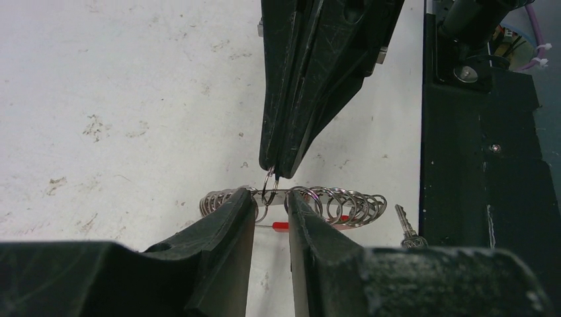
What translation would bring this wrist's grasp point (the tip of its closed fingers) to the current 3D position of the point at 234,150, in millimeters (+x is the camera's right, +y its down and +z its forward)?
(-42, -29, 153)

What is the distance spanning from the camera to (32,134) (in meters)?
0.303

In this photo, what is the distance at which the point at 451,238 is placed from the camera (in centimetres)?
26.8

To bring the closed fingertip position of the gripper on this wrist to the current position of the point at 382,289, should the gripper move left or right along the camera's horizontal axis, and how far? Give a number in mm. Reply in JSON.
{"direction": "right", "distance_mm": 16}

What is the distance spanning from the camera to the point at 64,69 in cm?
34.7

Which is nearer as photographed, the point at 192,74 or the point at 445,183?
the point at 445,183

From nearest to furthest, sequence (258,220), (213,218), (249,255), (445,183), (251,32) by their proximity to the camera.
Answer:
1. (213,218)
2. (249,255)
3. (258,220)
4. (445,183)
5. (251,32)

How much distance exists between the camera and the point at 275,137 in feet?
0.442

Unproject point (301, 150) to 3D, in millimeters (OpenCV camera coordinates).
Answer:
(11, -6, 135)

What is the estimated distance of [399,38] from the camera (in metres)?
0.396

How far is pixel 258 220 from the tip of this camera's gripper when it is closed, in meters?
0.121

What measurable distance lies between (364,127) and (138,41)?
0.310 metres

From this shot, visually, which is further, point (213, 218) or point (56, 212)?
point (56, 212)

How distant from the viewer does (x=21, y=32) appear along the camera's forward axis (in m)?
0.374

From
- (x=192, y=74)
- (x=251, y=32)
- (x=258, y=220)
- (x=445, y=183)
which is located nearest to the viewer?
(x=258, y=220)

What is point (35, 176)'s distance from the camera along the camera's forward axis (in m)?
0.281

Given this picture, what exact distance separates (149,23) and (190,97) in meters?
0.150

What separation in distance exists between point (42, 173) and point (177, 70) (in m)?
0.181

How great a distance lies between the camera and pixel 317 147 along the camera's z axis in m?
0.308

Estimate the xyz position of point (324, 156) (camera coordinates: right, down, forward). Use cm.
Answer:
(4.8, -0.5, 30.3)

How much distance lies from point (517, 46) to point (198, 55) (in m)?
0.444

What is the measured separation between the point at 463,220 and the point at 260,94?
25.2cm

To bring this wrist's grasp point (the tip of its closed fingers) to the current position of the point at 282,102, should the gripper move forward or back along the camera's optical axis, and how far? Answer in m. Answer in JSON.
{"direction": "back", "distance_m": 0.020}

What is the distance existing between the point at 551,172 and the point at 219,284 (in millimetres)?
383

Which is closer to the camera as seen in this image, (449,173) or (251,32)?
(449,173)

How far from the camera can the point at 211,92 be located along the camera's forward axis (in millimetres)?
338

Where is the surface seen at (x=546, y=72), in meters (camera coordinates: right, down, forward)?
(0.351, -0.117, 0.372)
